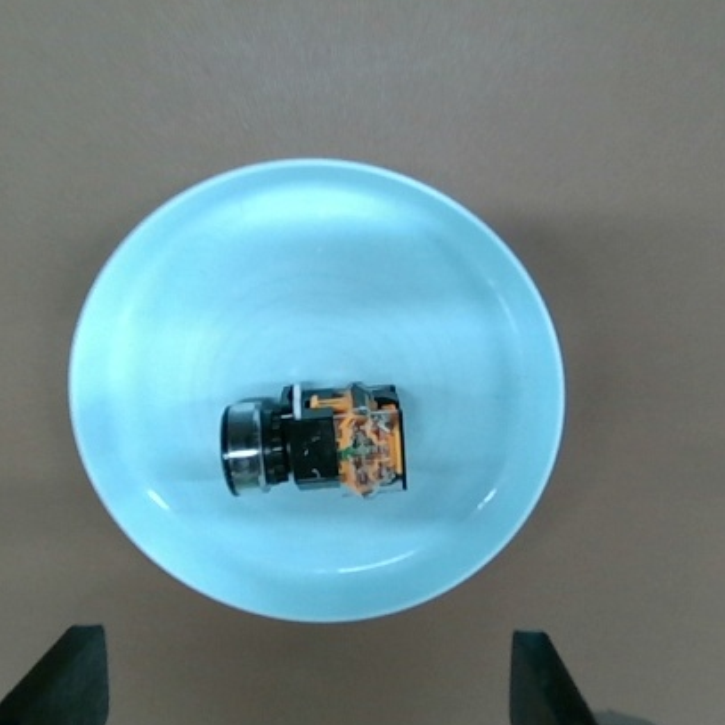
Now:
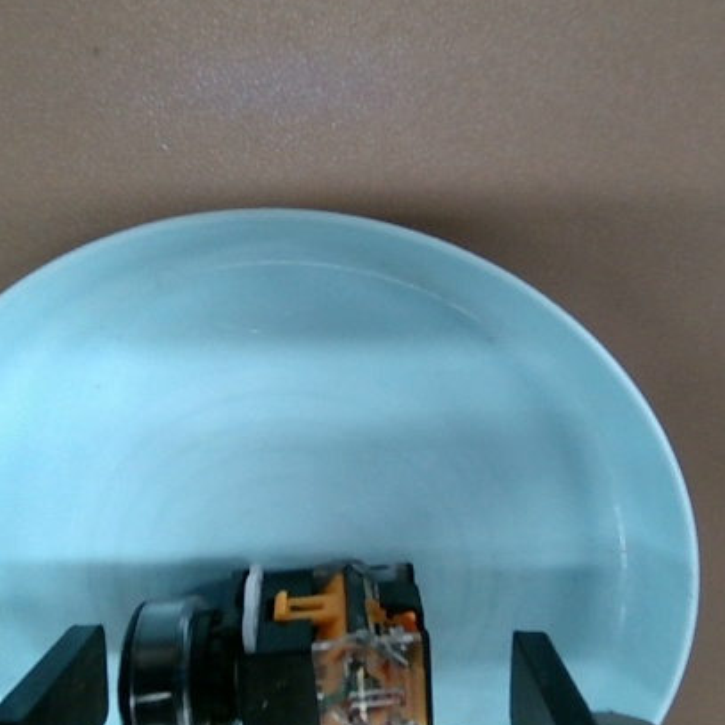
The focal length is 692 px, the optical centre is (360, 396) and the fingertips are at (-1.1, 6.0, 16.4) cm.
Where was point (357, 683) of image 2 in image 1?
[359, 441]
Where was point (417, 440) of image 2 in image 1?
[397, 306]
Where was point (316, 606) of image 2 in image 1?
[335, 402]
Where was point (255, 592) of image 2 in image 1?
[298, 393]
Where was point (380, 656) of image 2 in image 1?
[373, 424]
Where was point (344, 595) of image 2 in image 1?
[352, 396]
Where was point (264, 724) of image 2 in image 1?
[305, 465]
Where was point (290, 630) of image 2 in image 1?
[320, 410]
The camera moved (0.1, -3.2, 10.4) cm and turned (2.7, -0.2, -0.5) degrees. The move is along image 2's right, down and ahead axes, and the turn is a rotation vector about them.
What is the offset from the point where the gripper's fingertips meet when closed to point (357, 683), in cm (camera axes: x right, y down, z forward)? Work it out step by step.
Same point in image 1: (359, 441)
Lens distortion: small
With the camera's turn undone = (359, 441) rotated by (-2.7, 0.2, 0.5) degrees = (361, 474)
Disparity in y = 474 − 683 = -209 px
Pixels from centre = 474 − 396 = 78 px
Depth = (focal length × move down − pixels from centre × move ahead) / disparity = (692 × (-3.2) − 78 × 10.4) / (-209) = (-2214.4 − 811.2) / (-209) = -3025.6 / (-209) = 14.5 cm
Right of the camera = (x − centre x) × depth / focal length = (357 − 360) × 14.5 / 692 = -0.1 cm
Down from the camera = (y − centre y) × depth / focal length = (683 − 396) × 14.5 / 692 = 6.0 cm
From the fingertips = (right, down, depth) − fingertips = (-0.1, 6.0, 14.5) − (-1.1, 6.0, 16.4) = (1.0, 0.0, -1.9) cm
Between the fingers? yes
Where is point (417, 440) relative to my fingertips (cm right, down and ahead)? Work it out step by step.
Same point in image 1: (397, 306)
Lens distortion: small
With the camera's turn undone = (397, 306) rotated by (-2.7, 0.2, 0.5) degrees = (400, 339)
Disparity in y = 339 − 440 = -101 px
Pixels from centre = 339 − 396 = -57 px
Depth = (focal length × move down − pixels from centre × move ahead) / disparity = (692 × (-3.2) − (-57) × 10.4) / (-101) = (-2214.4 − (-592.8)) / (-101) = -1621.6 / (-101) = 16.1 cm
Right of the camera = (x − centre x) × depth / focal length = (417 − 360) × 16.1 / 692 = 1.3 cm
Down from the camera = (y − centre y) × depth / focal length = (440 − 396) × 16.1 / 692 = 1.0 cm
From the fingertips = (right, down, depth) − fingertips = (1.3, 1.0, 16.1) − (-1.1, 6.0, 16.4) = (2.4, -5.0, -0.3) cm
Between the fingers? no
